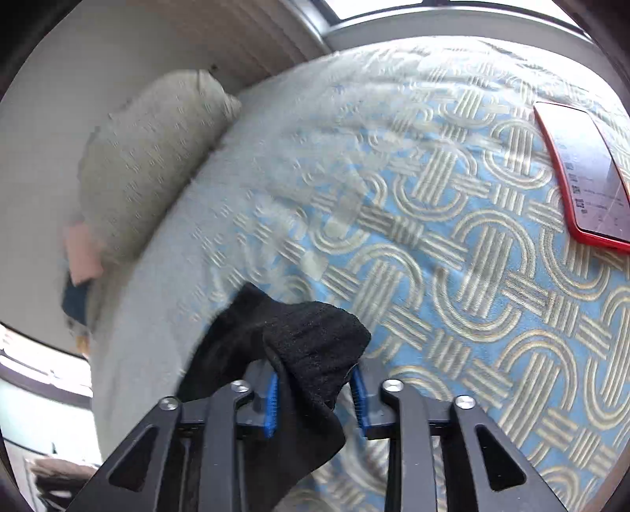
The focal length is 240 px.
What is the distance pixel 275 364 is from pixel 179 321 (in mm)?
312

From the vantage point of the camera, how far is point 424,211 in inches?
6.73

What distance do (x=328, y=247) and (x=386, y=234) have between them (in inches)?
2.17

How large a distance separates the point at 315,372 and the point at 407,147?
22.1 cm

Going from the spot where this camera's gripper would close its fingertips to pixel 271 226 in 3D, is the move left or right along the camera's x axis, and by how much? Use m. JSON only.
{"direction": "left", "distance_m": 0.052}

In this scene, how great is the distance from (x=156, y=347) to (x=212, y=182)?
361 millimetres

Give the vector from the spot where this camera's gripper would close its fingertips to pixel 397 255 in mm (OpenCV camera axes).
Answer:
(60, -51, 43)

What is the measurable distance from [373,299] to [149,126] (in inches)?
28.78

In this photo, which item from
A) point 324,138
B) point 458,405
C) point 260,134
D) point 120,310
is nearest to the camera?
point 458,405

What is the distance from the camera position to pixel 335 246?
211 millimetres

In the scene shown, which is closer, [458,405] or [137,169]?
[458,405]

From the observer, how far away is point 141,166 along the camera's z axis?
1.658ft

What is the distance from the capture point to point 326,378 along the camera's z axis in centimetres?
8.9

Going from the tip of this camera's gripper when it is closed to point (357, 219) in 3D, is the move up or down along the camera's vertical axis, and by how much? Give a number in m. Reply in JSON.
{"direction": "up", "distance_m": 0.086}

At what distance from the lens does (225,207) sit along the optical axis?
1.232 ft

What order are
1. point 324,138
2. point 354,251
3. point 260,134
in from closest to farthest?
point 354,251 < point 324,138 < point 260,134

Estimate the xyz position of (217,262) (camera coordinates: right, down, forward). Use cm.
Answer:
(-13.8, -1.9, 32.1)

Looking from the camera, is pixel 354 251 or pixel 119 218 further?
pixel 119 218

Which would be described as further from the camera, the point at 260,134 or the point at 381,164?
the point at 260,134

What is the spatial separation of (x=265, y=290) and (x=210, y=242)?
175 mm

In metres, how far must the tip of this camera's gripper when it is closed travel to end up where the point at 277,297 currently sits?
0.108

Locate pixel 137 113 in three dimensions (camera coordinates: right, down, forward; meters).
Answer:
(-0.507, -0.462, 0.427)

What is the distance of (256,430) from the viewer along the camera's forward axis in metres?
0.060

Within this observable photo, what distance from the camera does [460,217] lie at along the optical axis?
151 mm

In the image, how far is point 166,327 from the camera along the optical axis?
35.4 cm

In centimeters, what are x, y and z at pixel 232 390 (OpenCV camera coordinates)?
(-2.8, 3.9, 7.2)

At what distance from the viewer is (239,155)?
1.450 ft
